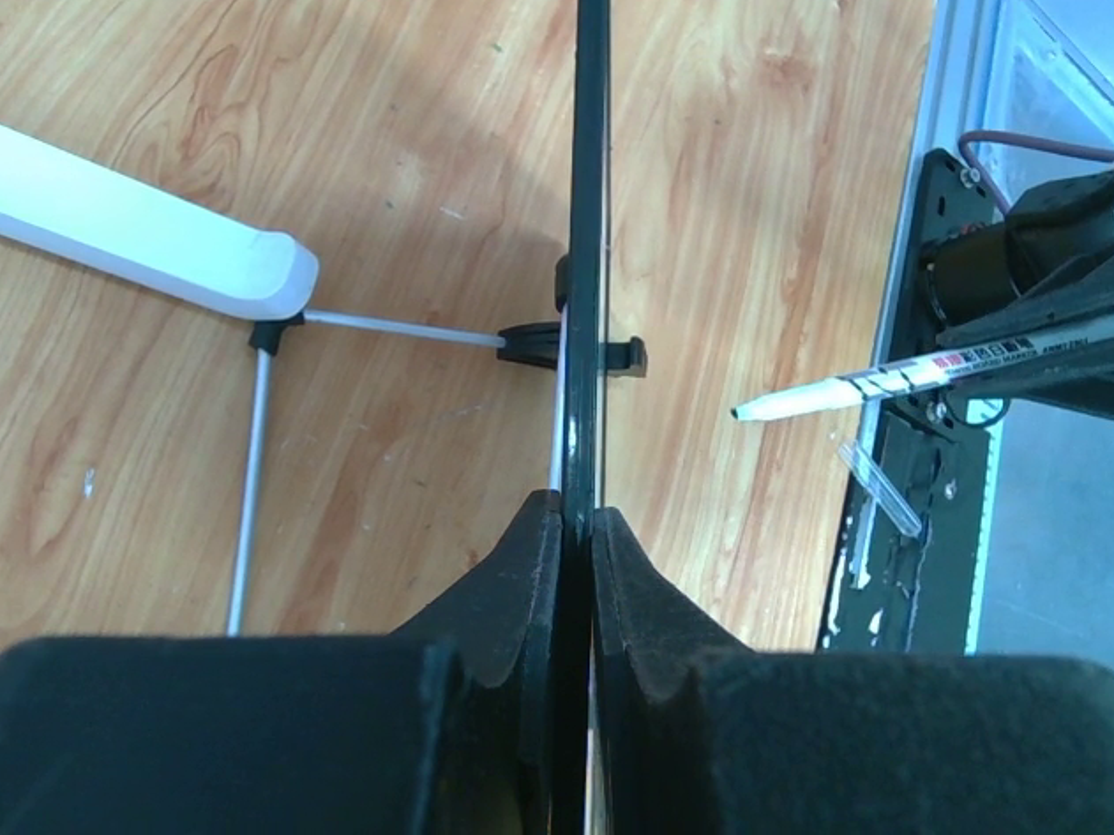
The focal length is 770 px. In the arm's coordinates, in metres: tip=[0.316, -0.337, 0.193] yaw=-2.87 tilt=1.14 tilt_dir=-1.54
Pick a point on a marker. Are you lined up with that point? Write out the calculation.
Marker: pixel (904, 376)
Spot straight below the gripper: (370, 542)
Gap right in the image: about 0.125 m
Gap up in the image: about 0.050 m
Image right, in the arm's axes = (cos(yaw), sin(yaw)) = (cos(-2.87), sin(-2.87)) = (-0.963, -0.268)
Image up, in the arm's axes = (-sin(yaw), cos(yaw)) = (0.268, -0.963)
Move = gap right * image right + gap up * image up = 0.125 * (-0.963, -0.268) + 0.050 * (0.268, -0.963) = (-0.107, -0.082) m
New position = tip + move = (0.316, -0.337) + (-0.107, -0.082) = (0.209, -0.419) m
Length of the move = sqrt((-0.107)^2 + (-0.082)^2) = 0.135 m
Lined up (within 0.02 m)? 0.135 >= 0.02, so no
